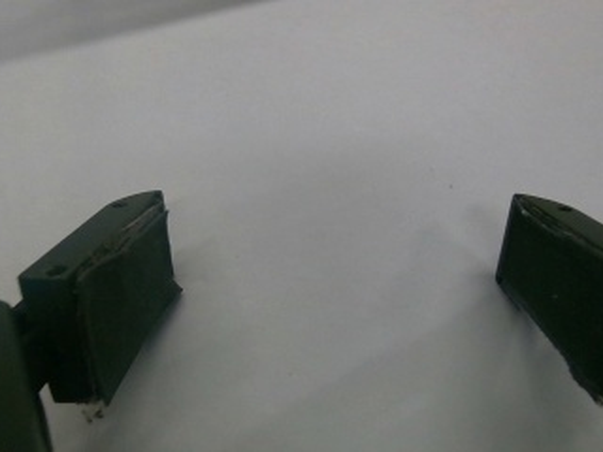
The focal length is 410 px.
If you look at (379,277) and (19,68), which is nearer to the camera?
(379,277)

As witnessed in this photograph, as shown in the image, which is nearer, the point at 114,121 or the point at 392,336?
the point at 392,336

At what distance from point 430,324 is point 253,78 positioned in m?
0.10

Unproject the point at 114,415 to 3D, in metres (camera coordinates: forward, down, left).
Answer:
(0.087, 0.040, 0.040)

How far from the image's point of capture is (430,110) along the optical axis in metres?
0.14

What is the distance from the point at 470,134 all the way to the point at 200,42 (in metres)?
0.11

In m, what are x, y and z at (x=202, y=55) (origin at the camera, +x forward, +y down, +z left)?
(0.155, -0.065, 0.037)

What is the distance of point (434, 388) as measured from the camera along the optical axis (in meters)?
0.09

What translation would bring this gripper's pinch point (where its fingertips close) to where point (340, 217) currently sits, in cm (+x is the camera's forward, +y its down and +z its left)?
(0.8, 0.2, -0.4)

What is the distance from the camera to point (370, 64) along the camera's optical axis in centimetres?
15.3

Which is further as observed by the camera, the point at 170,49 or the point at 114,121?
the point at 170,49

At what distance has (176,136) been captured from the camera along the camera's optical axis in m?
0.13

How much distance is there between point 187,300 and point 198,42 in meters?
0.11

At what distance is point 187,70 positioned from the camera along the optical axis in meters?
0.15

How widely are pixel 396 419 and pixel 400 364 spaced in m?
0.01

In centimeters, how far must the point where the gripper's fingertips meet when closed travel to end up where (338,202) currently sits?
1.1

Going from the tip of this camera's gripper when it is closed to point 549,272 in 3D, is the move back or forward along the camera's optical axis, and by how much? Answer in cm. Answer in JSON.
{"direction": "back", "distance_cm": 3.2}

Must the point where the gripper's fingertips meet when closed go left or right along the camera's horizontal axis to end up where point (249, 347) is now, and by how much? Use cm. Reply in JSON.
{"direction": "left", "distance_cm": 1.9}

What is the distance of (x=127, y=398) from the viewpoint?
3.50 inches

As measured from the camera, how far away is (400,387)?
0.09 metres

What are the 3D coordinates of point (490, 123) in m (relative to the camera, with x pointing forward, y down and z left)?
(0.137, -0.035, -0.064)

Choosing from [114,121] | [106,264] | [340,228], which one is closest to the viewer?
[106,264]

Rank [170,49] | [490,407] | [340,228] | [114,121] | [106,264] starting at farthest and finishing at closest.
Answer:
[170,49], [114,121], [340,228], [490,407], [106,264]

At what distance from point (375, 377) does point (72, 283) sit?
0.212 feet

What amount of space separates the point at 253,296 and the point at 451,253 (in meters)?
0.05

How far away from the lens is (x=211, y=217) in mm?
115

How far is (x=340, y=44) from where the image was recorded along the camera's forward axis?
0.525 ft
